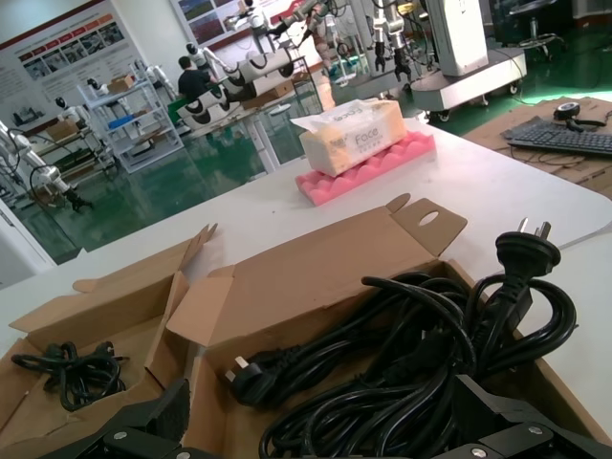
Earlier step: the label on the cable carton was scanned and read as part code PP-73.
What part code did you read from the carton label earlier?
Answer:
PP-73
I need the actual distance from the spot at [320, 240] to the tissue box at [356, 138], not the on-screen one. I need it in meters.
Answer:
0.202
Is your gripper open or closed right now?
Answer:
My gripper is open, with its two black fingers spread wide apart.
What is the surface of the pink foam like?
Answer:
It has a bumpy, wavy texture, like an egg carton.
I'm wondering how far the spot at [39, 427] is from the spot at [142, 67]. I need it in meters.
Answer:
6.393
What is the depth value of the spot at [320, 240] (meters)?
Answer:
0.497
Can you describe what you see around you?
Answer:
I'm looking at a white table with two open cardboard boxes holding black cables, and a pack of tissues resting on a piece of pink foam behind them. Beyond the table is a room with a shiny green floor, several robot arms, shelving and posters on the wall. A person in dark clothing is in the background, and a black keyboard is on another surface to the right.
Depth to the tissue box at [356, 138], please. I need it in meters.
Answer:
0.602
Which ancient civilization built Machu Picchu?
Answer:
The Inca
